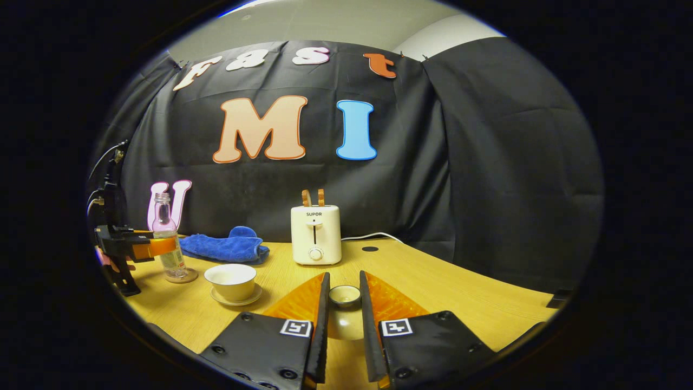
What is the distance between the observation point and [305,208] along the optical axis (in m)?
0.440

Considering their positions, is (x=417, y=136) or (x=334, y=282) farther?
(x=417, y=136)

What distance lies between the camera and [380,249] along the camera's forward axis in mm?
592

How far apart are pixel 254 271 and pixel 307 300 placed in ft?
0.711

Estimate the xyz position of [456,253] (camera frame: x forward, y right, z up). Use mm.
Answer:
(643, 489, -276)

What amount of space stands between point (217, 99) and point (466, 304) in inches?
45.50

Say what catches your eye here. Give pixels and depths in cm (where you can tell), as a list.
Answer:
- open teacup (230, 281)
- teacup lid (344, 296): 12.0 cm
- worktop (433, 292): 25.5 cm

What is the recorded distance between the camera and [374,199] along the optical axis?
71.5 cm

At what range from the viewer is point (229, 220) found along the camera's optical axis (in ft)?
2.030

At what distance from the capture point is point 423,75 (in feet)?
2.601

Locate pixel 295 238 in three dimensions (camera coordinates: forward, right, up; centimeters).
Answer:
(44.3, -13.8, -11.8)

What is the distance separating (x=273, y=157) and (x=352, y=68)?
28.79 inches

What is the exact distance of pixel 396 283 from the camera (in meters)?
0.317

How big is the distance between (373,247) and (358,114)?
65.7 cm

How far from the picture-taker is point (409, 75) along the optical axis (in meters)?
0.786

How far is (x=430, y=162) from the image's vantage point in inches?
27.63

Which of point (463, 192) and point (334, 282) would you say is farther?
point (463, 192)

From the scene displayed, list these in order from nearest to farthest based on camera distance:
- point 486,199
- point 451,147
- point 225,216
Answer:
point 486,199 < point 225,216 < point 451,147
